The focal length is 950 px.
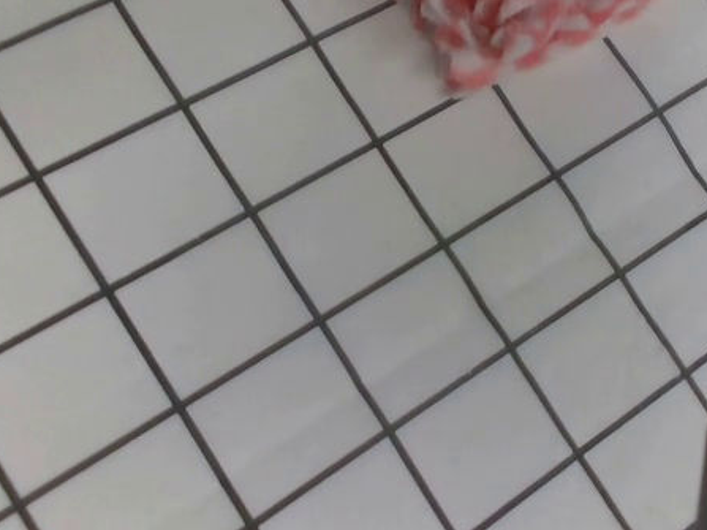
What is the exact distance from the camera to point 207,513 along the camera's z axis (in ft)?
0.913

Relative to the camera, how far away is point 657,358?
1.033 feet

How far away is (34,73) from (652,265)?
210 millimetres

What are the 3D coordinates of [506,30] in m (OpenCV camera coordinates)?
(0.054, -0.082, 0.331)

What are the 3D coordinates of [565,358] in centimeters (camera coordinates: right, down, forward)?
(6.9, 3.0, 30.9)

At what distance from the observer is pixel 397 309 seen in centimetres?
30.2

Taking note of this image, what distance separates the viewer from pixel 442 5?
1.077 feet

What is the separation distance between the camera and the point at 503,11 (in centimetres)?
33.1

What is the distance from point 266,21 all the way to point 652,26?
142 mm

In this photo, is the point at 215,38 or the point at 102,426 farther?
the point at 215,38

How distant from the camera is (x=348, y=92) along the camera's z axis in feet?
1.044

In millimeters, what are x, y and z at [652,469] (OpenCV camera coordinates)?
(96, 66, 306)

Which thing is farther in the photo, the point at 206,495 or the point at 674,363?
the point at 674,363

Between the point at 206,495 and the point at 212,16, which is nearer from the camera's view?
the point at 206,495

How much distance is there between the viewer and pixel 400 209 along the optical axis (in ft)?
1.021

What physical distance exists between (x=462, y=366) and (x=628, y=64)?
130mm

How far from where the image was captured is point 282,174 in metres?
0.307

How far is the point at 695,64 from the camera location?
346 mm

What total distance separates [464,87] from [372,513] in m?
0.144

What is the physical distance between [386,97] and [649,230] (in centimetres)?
10.2

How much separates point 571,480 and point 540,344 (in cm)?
4.4
